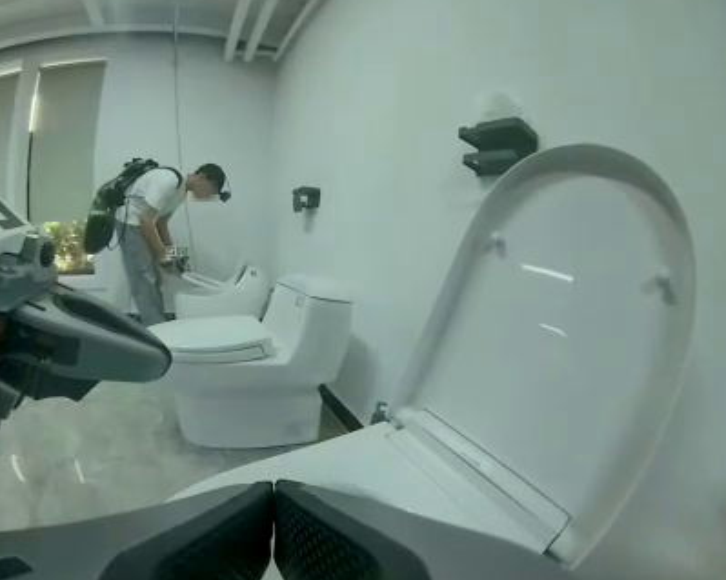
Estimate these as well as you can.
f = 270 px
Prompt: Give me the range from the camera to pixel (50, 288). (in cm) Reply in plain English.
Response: In camera coordinates, pixel (50, 288) has a depth of 10.4 centimeters.

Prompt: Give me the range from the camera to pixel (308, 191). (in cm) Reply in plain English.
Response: In camera coordinates, pixel (308, 191) has a depth of 157.0 centimeters.

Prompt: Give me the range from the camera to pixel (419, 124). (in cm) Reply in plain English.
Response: In camera coordinates, pixel (419, 124) has a depth of 92.7 centimeters.

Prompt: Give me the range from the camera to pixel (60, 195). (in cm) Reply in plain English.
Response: In camera coordinates, pixel (60, 195) has a depth of 138.2 centimeters.

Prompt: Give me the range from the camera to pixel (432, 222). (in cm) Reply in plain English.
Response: In camera coordinates, pixel (432, 222) has a depth of 89.9 centimeters.

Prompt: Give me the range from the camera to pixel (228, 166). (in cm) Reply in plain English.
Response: In camera coordinates, pixel (228, 166) has a depth of 214.3 centimeters.

